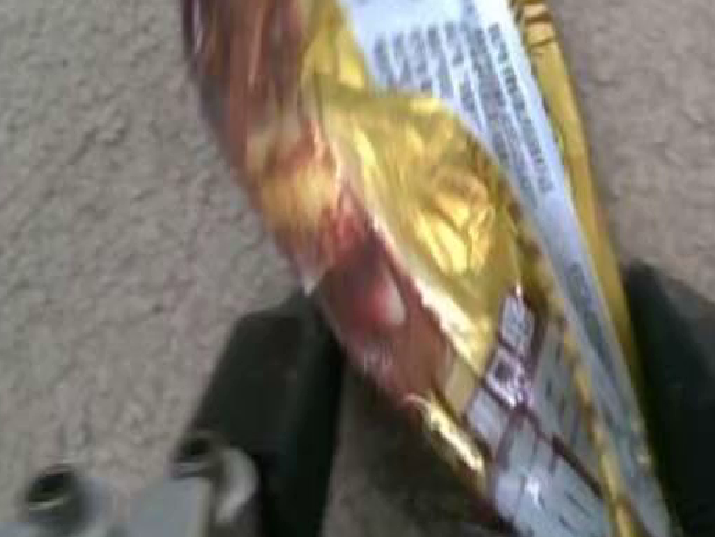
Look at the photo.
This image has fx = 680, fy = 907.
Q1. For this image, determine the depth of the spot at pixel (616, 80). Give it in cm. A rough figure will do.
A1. 15

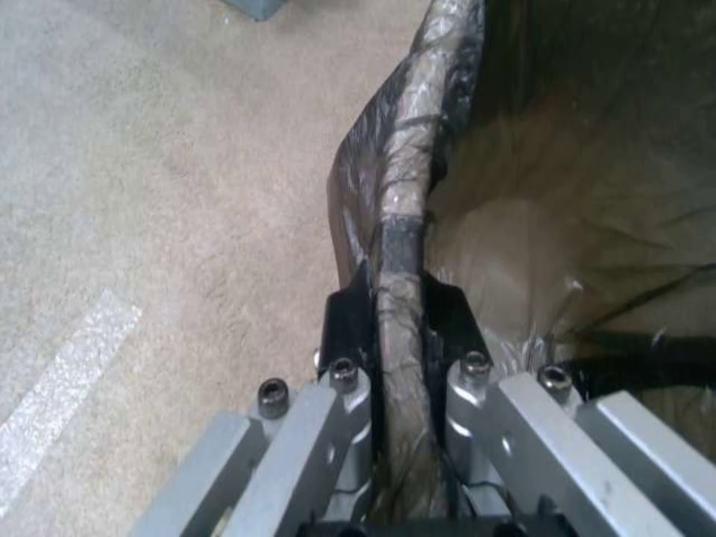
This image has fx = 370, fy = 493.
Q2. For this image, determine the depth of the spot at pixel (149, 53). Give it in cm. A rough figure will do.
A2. 47

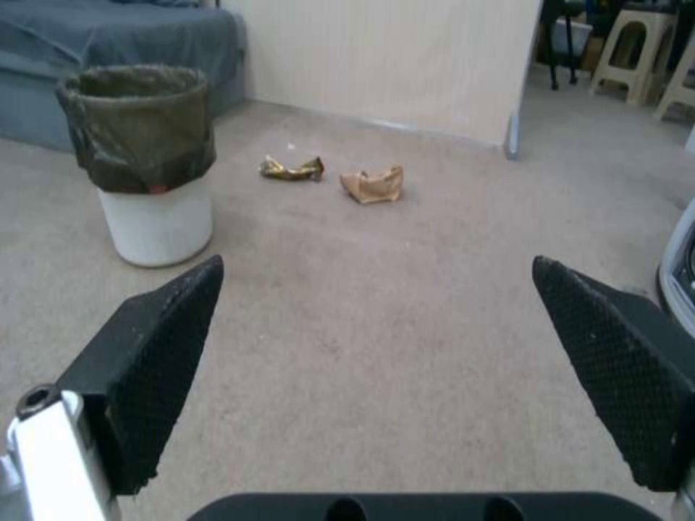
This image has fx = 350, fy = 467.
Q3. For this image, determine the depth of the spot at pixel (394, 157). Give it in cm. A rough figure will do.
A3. 127

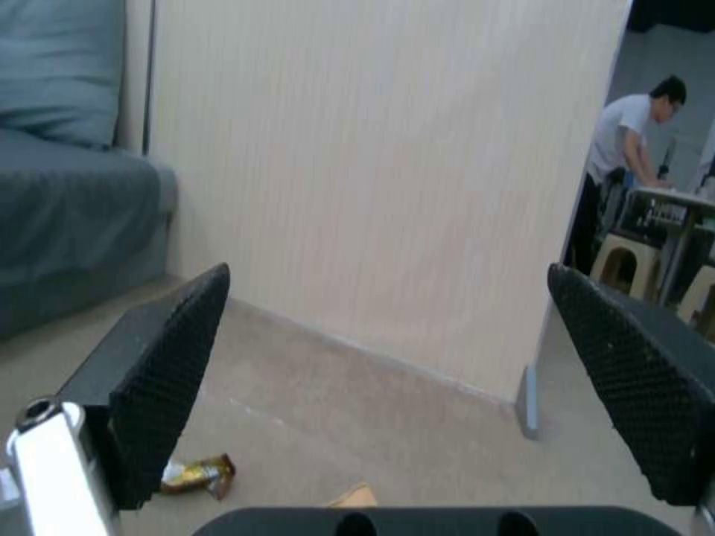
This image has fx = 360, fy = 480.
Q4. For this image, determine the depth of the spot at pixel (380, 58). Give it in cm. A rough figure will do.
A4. 102

